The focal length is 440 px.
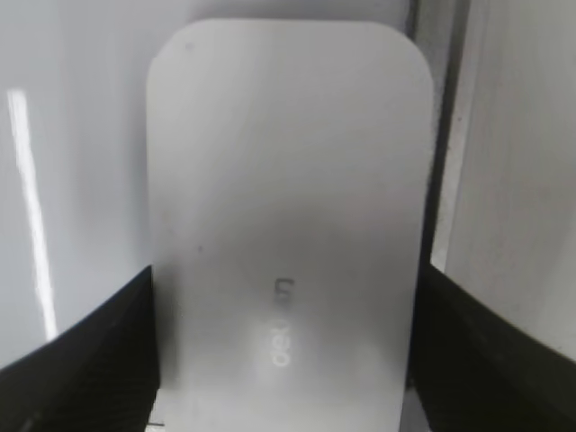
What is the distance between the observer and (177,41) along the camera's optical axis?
0.090m

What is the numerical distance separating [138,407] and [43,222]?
7.9 centimetres

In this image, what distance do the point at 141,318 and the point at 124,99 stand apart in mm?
69

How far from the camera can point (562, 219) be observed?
0.139 meters

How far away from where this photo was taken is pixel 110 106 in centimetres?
13.4

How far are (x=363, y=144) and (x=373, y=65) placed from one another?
0.63 inches

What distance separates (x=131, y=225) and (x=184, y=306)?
2.11 inches

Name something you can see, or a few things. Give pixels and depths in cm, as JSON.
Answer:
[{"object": "eraser", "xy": [288, 207], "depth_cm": 9.5}]

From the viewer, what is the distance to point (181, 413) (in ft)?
0.350

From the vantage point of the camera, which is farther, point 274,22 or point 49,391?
point 274,22

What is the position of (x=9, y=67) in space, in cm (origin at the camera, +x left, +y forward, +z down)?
(8.3, 13.2, -3.9)

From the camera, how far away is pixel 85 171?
140mm

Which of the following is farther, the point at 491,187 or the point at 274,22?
the point at 491,187

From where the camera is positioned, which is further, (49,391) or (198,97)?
(198,97)

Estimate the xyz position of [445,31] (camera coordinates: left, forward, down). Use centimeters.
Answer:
(-4.3, 12.3, -4.6)

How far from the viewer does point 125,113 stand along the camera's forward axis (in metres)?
0.134

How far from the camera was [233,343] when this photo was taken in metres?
0.102

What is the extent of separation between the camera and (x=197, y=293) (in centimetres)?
10.0
